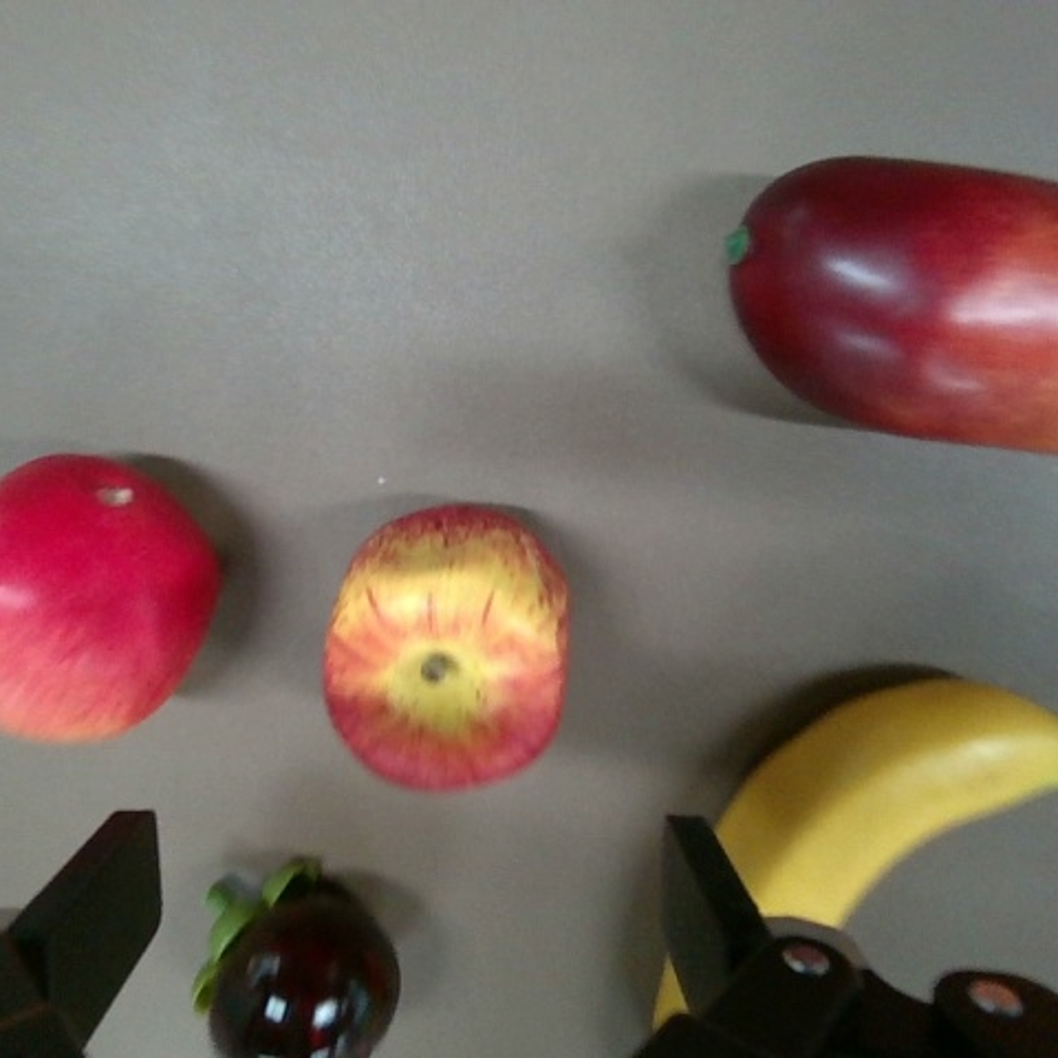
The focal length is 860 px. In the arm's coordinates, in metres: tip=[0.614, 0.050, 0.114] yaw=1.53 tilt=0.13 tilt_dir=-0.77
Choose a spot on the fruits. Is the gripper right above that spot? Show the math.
Fruits: pixel (307, 975)
Going straight down, the gripper lands at: (439, 750)
Error right in the picture ≈ -0.046 m
Error up in the picture ≈ -0.086 m
Picture right, in the arm's axes = (cos(yaw), sin(yaw)) = (cos(1.53), sin(1.53)) = (0.041, 0.999)
Picture up, in the arm's axes = (-sin(yaw), cos(yaw)) = (-0.999, 0.041)
Move = error right · picture right + error up · picture up = -0.046 · (0.041, 0.999) + (-0.086) · (-0.999, 0.041) = (0.084, -0.049) m
Target = tip + move = (0.614, 0.050) + (0.084, -0.049) = (0.698, 0.001) m
Length of the move = √(0.084² + (-0.049)²) = 0.097 m
Lined up (within 0.02 m)? 0.097 ≥ 0.02, so no
